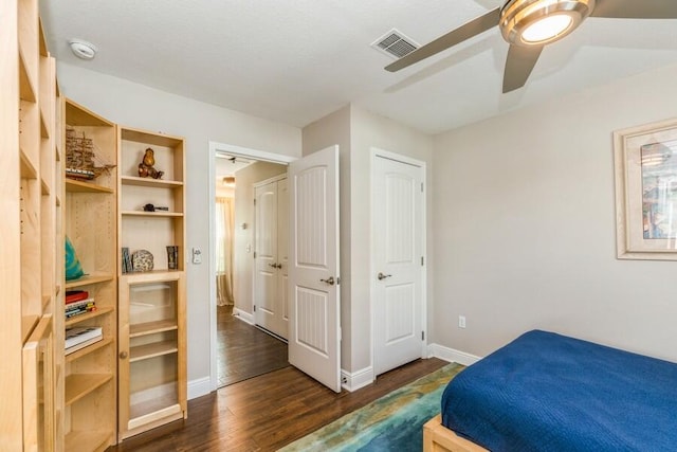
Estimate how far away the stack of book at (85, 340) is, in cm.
180.1
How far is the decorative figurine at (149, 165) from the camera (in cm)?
223.0
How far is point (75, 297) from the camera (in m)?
1.80
